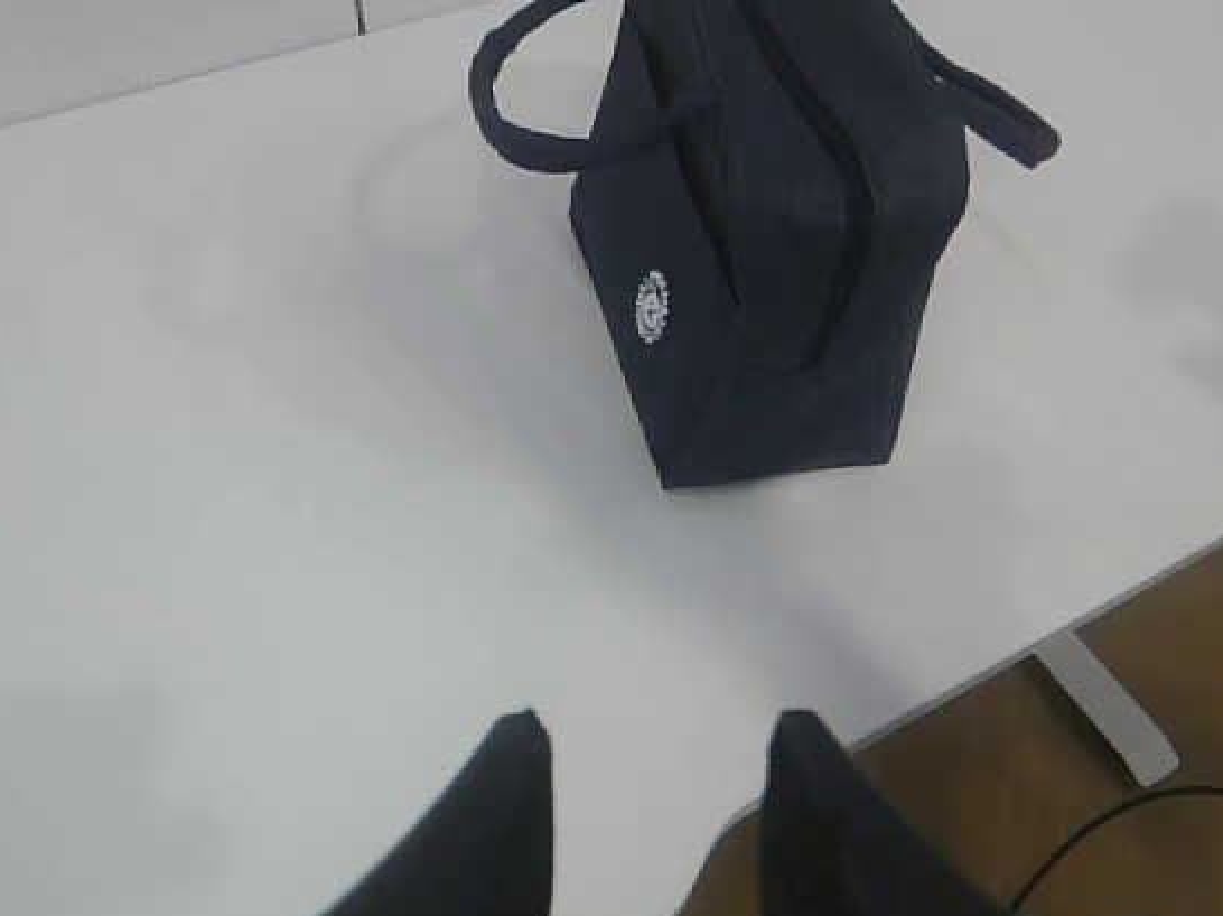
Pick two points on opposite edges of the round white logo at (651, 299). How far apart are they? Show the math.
True size ≈ 3.4 cm
Edge pixels: (651, 269), (651, 343)
Size in the image = 343 − 269 = 74 px
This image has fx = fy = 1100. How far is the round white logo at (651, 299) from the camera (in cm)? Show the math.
Distance from the camera = focal length × true size ÷ size in the image = 1100 × 3.4 ÷ 74 = 50.5 cm
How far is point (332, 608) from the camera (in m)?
0.494
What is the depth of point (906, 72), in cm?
44.2
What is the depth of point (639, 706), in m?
0.475
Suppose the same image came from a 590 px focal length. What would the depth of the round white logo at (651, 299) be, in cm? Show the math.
Distance from the camera = focal length × true size ÷ size in the image = 590 × 3.4 ÷ 74 = 27.1 cm
